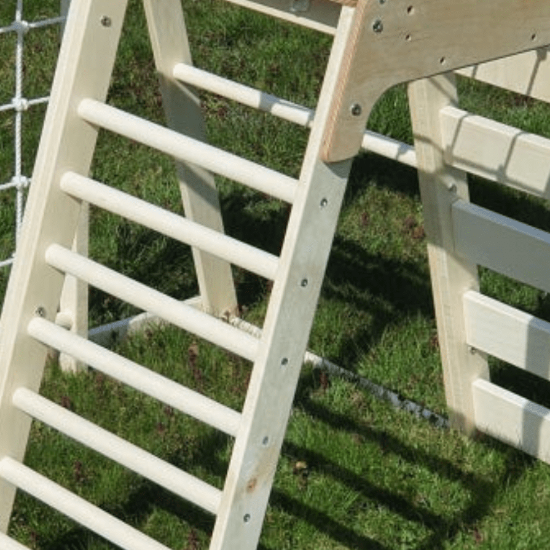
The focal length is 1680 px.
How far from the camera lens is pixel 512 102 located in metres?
5.22

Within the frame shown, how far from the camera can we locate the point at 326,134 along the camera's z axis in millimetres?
2363

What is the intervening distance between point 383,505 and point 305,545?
216 millimetres

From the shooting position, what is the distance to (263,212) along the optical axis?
4.72 meters

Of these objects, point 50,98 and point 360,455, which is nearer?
point 50,98

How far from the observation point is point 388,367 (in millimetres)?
3979

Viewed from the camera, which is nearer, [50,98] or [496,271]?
[50,98]

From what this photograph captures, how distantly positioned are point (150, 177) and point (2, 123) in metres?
0.57

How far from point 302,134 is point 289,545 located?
2014mm

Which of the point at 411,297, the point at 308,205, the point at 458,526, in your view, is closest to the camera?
the point at 308,205

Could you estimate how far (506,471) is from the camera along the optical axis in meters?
3.59

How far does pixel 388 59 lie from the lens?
2.38 metres

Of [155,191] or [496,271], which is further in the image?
[155,191]

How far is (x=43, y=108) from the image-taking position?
17.7ft

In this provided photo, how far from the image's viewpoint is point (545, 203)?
461 cm

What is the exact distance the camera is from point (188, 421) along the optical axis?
12.2 ft

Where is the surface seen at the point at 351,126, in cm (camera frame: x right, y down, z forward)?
(11, -21, 238)

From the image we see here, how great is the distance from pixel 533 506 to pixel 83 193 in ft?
4.25

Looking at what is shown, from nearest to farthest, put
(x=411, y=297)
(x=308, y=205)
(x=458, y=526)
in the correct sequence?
(x=308, y=205) < (x=458, y=526) < (x=411, y=297)

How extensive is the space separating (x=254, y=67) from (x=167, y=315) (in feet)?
9.58

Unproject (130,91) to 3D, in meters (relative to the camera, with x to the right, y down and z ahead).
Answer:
(-0.46, -0.59, 5.35)

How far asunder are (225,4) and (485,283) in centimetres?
188

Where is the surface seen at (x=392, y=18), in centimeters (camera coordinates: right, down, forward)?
(16, -36, 235)
